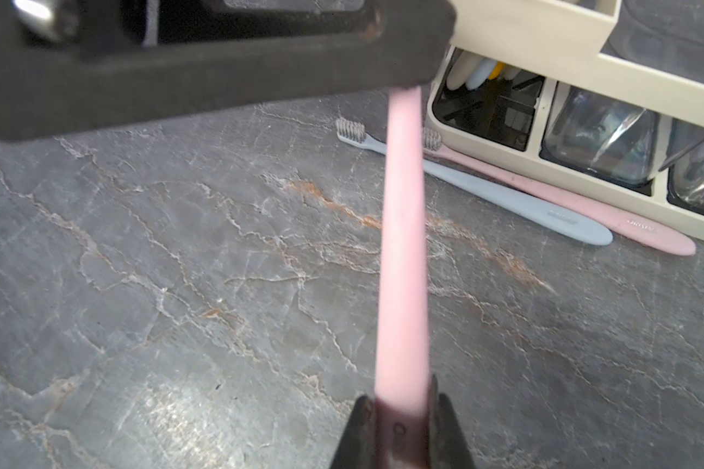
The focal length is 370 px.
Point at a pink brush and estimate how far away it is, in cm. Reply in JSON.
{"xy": [402, 351], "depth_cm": 8.4}
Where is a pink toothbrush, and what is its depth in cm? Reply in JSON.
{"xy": [648, 231], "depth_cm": 22.1}
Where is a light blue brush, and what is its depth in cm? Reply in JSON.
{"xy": [561, 220], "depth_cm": 22.3}
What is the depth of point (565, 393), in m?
0.196
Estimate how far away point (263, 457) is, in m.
0.185
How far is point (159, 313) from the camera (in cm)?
21.0
